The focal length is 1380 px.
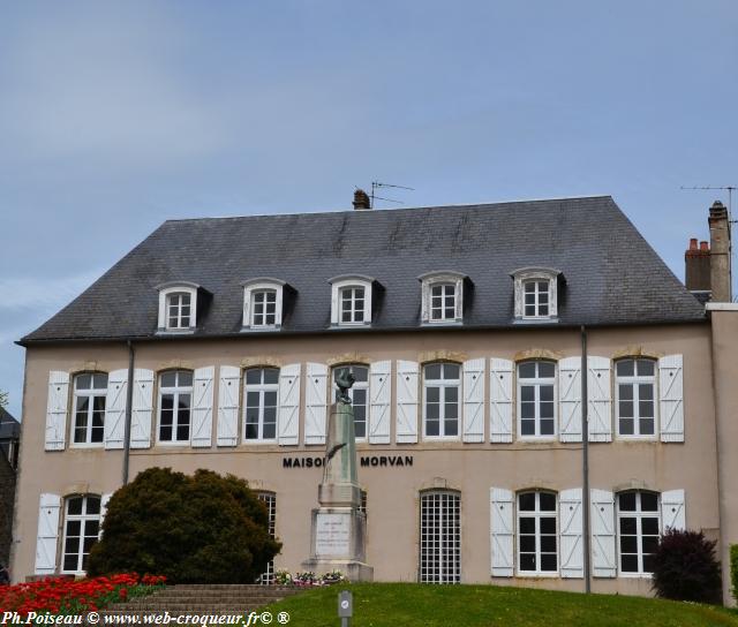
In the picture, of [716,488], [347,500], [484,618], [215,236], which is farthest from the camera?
[215,236]

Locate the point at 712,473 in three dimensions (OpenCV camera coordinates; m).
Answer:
(7.52, 3.50, 30.27)

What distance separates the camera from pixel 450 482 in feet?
103

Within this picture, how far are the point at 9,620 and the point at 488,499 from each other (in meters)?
13.6

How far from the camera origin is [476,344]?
32.1 metres

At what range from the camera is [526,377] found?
31812mm

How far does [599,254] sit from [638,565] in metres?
7.60

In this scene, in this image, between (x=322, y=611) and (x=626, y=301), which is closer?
(x=322, y=611)

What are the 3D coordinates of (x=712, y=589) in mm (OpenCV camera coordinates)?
(7275, 5856, 29297)

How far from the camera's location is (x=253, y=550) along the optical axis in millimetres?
26859

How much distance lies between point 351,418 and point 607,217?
450 inches

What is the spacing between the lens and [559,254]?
33750 mm

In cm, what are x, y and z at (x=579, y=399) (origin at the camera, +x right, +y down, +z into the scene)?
(476, 194, 3125)

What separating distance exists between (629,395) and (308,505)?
25.5 ft

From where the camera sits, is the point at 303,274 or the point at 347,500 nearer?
the point at 347,500

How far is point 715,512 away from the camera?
30062 millimetres

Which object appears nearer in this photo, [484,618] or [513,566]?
[484,618]

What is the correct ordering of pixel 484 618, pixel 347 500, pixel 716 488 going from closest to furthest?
pixel 484 618 → pixel 347 500 → pixel 716 488

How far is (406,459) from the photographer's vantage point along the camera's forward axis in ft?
105

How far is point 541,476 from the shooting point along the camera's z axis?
102 ft

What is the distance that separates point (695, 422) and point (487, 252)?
6.89 metres

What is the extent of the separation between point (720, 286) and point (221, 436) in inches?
482

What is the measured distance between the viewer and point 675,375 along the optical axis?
30.9m
